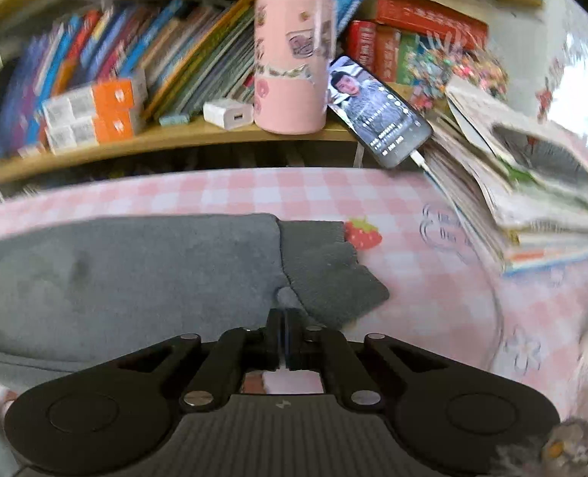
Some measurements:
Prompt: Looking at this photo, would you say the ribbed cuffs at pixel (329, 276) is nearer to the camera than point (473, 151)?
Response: Yep.

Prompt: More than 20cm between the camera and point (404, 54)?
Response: Yep.

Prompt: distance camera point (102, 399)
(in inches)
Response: 1.8in.

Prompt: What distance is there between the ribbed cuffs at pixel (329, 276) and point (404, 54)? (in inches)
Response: 16.2in.

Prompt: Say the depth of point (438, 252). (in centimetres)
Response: 23.4cm.

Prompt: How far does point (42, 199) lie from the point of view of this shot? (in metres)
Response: 0.271m.

